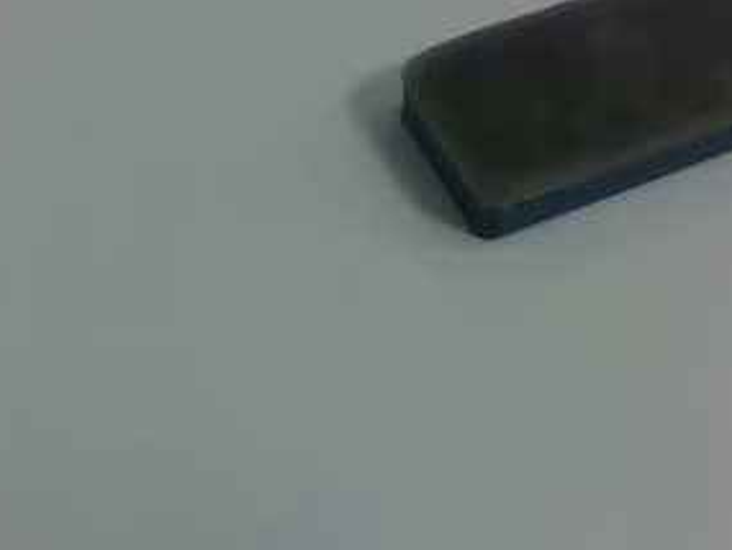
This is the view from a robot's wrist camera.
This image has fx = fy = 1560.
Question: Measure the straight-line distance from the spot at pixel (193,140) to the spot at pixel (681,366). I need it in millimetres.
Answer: Approximately 150 millimetres.

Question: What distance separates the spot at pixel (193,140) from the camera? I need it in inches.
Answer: Approximately 17.8 inches.

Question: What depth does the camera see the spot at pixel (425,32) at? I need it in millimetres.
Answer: I'd say 482 millimetres.

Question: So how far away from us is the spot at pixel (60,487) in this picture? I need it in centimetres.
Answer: About 38.9 centimetres from the camera.

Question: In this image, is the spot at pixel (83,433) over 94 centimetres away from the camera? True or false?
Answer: False

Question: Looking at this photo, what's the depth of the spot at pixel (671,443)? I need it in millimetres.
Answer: Roughly 412 millimetres from the viewpoint.

